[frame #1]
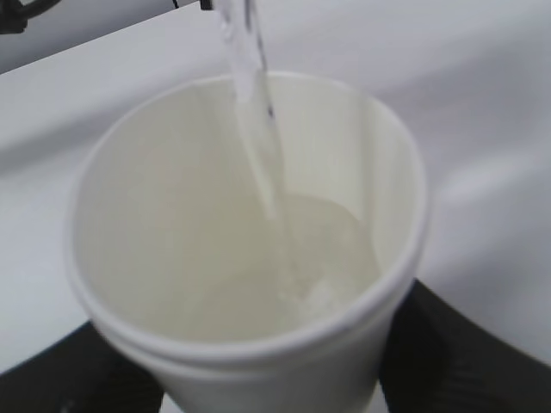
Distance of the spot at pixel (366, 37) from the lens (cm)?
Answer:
41.7 cm
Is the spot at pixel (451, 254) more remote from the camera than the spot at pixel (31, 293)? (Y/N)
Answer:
N
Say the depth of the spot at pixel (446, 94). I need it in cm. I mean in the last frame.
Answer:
31.5 cm
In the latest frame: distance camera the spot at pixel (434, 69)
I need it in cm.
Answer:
34.4 cm
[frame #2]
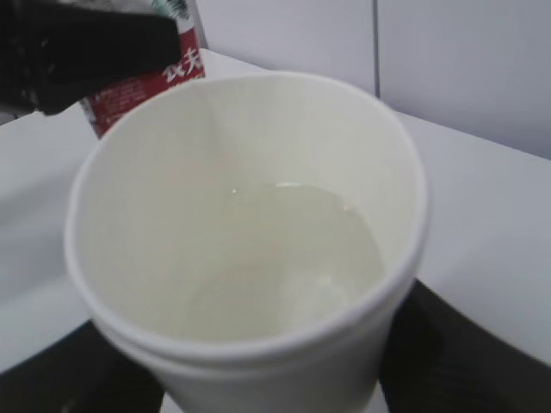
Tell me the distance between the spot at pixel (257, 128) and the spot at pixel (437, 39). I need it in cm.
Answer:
29.6 cm
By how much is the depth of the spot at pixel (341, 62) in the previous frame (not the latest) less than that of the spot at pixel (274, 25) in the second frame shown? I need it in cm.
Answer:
13.9 cm
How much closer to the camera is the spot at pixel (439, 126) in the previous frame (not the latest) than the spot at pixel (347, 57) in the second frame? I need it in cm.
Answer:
16.1 cm
